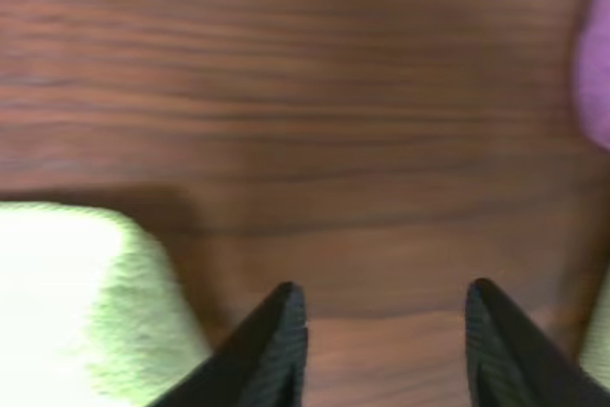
tool tip to the green cloth at pixel x=46, y=328: 93 mm.
